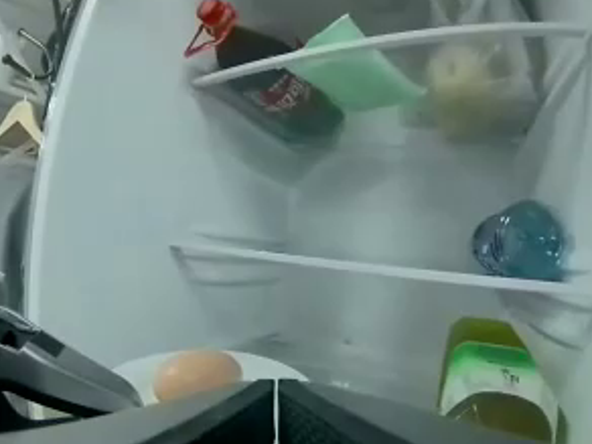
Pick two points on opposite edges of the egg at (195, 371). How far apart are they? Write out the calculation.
Real span ~ 5.4 cm
Endpoints: (155, 382), (236, 361)
Apparent span = sqrt((236 - 155)**2 + (382 - 361)**2) = 84 px
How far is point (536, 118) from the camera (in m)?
0.293
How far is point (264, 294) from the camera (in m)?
0.529
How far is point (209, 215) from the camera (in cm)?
40.0
